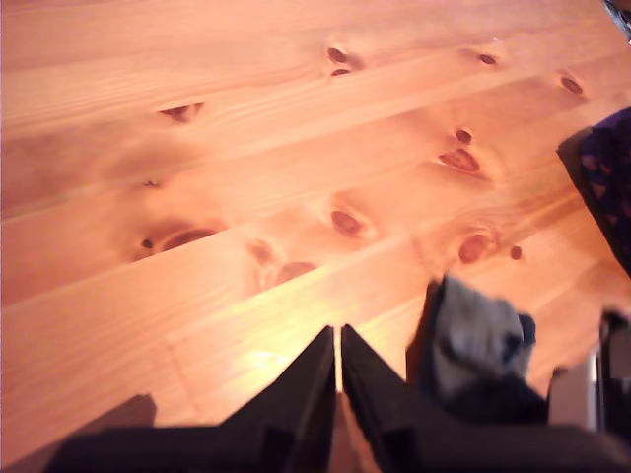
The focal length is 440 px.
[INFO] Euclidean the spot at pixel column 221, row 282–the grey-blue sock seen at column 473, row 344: 17 centimeters.
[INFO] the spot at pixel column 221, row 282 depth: 28 centimeters.
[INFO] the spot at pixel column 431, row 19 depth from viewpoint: 43 centimeters.
